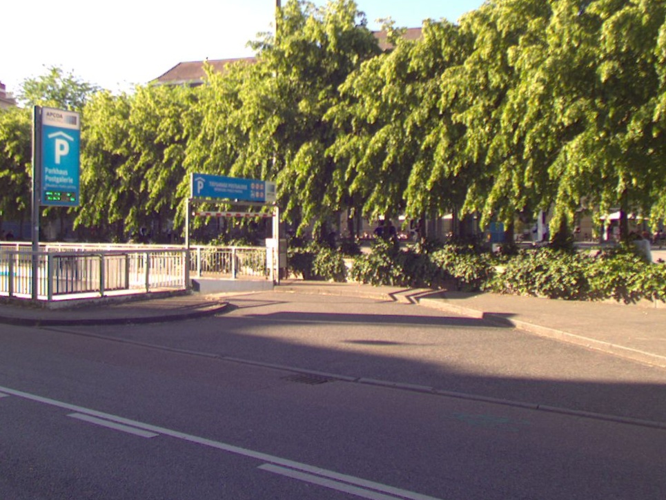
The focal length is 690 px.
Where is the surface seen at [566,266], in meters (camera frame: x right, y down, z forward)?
(4.71, 0.31, 15.34)

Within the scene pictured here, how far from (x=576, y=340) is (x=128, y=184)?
20.2m

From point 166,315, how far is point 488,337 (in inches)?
211

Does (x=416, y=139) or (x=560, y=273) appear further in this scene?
(x=416, y=139)

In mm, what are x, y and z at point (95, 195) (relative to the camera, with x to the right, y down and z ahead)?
(-10198, -2280, 28435)

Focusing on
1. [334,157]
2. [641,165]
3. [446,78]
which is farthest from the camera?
[334,157]

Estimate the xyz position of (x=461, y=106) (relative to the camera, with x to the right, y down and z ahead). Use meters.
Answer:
(2.87, -3.21, 16.50)

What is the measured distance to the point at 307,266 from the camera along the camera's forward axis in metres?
21.0

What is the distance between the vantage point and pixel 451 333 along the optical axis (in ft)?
36.6

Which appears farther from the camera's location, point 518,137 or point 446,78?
point 446,78

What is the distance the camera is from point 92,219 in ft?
98.3

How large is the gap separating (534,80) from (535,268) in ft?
13.1

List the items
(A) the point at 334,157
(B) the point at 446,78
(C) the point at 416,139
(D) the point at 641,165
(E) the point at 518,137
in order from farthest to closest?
1. (A) the point at 334,157
2. (C) the point at 416,139
3. (B) the point at 446,78
4. (E) the point at 518,137
5. (D) the point at 641,165

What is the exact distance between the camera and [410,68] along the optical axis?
16702mm

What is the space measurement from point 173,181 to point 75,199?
39.4 feet

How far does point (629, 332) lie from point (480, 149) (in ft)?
19.3

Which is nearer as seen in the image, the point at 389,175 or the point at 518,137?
the point at 518,137

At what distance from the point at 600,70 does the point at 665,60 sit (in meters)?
1.09

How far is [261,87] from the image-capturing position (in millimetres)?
21719

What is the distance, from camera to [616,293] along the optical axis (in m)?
14.7

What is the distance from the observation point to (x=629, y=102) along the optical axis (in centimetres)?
1393

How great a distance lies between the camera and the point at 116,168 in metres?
27.4

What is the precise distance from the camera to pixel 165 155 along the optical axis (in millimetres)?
26226
